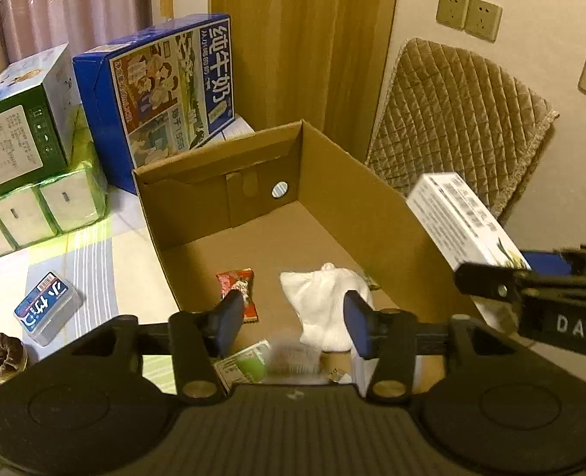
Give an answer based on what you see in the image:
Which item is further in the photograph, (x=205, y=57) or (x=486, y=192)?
(x=486, y=192)

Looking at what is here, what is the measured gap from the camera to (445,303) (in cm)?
28.7

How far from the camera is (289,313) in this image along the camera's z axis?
0.352m

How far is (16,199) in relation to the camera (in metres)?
0.325

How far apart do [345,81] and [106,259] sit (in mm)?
722

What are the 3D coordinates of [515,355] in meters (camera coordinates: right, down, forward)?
(0.056, 0.031, 0.064)

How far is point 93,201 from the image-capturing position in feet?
1.313

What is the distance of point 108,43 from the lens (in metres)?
0.355

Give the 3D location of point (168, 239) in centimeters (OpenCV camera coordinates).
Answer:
(-15.6, 0.3, 38.5)

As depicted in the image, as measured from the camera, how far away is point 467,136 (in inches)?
24.25

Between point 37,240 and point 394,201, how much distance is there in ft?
1.635

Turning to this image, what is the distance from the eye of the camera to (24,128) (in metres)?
0.281

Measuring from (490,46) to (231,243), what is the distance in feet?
2.224

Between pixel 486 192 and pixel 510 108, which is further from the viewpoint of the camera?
pixel 486 192

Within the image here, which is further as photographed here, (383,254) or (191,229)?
(191,229)

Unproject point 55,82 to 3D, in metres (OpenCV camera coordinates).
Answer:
(-0.328, -0.207, 0.316)

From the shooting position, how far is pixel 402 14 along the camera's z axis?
2.228ft

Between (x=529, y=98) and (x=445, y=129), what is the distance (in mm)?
232

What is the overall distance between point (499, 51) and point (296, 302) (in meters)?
0.673

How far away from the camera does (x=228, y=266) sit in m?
0.390

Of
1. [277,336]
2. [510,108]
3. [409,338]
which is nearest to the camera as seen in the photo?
[409,338]

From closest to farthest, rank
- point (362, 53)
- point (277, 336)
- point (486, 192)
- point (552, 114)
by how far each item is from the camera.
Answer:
point (277, 336) → point (552, 114) → point (486, 192) → point (362, 53)

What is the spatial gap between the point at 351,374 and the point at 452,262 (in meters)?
0.173
